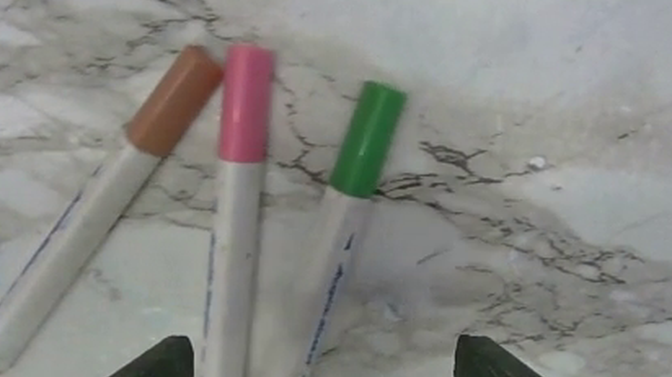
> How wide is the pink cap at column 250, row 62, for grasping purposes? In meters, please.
0.012
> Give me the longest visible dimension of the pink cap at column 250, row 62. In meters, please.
0.030
